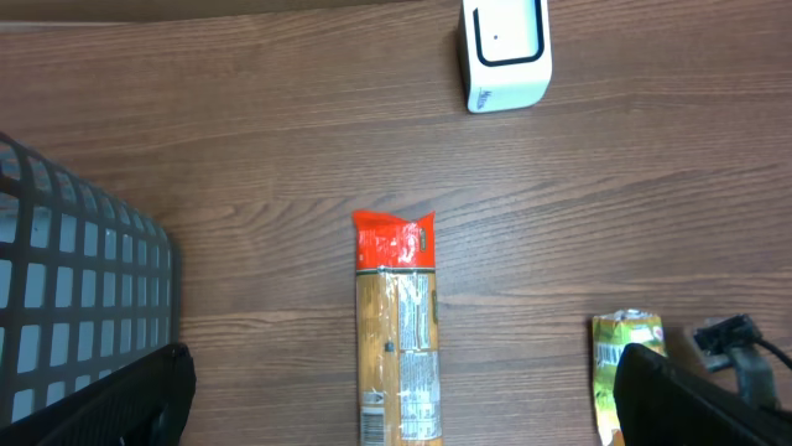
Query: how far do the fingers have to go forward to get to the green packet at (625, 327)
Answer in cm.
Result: Approximately 24.3cm.
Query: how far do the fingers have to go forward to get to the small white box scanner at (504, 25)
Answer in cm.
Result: Approximately 40.5cm.
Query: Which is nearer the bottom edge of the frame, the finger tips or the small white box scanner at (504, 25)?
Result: The finger tips are closer to the bottom edge than the small white box scanner at (504, 25).
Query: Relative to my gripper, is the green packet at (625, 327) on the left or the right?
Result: I'm going with right.
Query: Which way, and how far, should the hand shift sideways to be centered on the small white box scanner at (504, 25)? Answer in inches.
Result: 4.4in right or so.
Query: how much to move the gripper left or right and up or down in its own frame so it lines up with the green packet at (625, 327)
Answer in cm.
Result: Go 22.6cm right and 19.6cm down.
